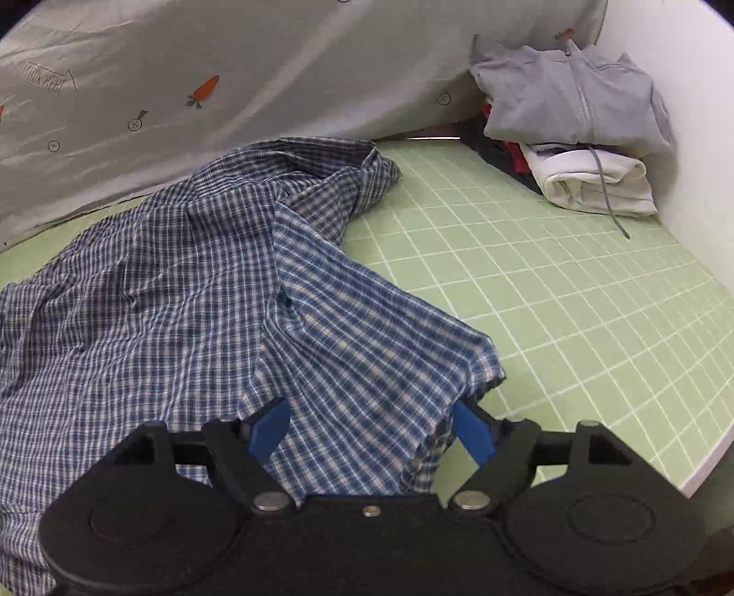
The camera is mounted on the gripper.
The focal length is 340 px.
Question: Does the spot at pixel x=557, y=270 fall at a range of less than 15 cm from the camera?
Answer: No.

Question: Of the two, the spot at pixel x=149, y=397 and the spot at pixel x=621, y=319, which is closest to the camera?
Answer: spot at pixel x=149, y=397

Question: Could you tell me how far apart the spot at pixel x=655, y=355 and the spot at pixel x=621, y=319 really are? (Unit: cm) Leave out the unit.
Answer: 5.5

Question: How far does the camera sit from the spot at pixel x=464, y=59? (Unit: cm) Leave out the unit.
Answer: 45.5

